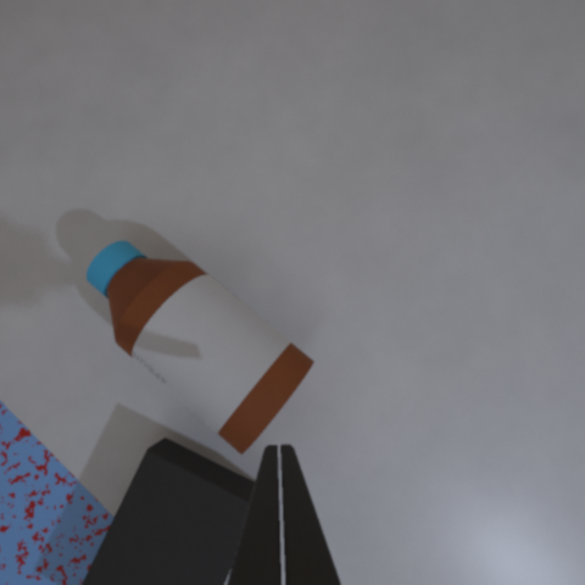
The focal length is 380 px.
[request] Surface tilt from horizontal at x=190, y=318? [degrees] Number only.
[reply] 14
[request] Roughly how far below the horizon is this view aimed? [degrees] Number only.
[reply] 80
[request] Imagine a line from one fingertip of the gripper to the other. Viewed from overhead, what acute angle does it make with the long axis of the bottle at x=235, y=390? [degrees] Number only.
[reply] 41
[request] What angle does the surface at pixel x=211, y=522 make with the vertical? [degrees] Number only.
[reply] 90
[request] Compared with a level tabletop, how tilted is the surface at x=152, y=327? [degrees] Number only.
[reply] 14
